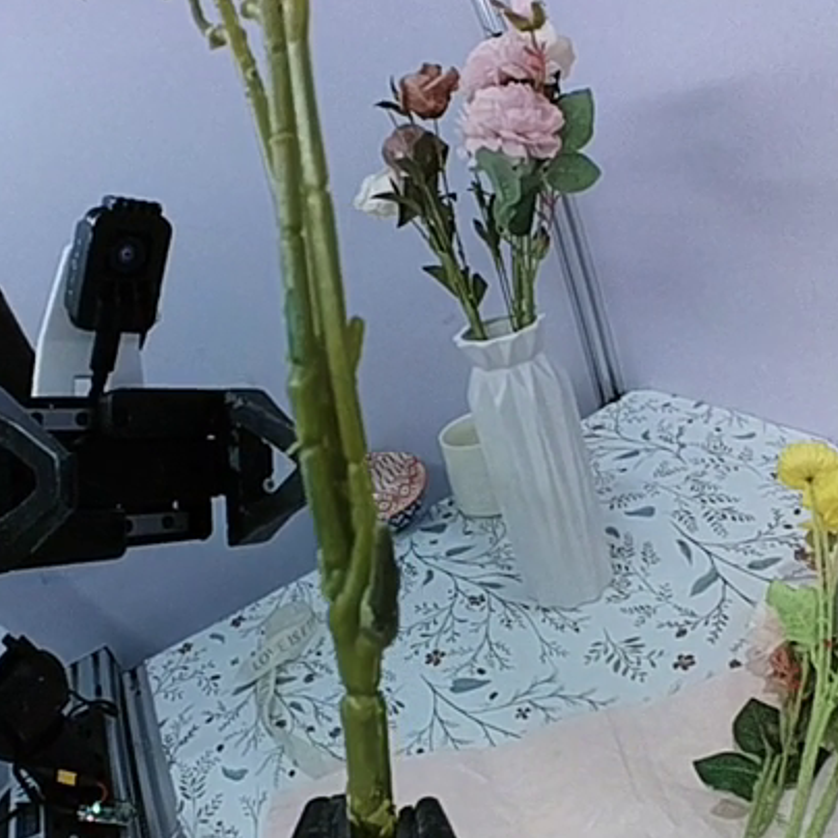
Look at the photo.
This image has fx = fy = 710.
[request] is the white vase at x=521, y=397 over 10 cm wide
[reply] No
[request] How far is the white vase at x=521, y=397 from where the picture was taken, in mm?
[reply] 492 mm
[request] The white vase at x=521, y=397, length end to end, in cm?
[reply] 24.0 cm
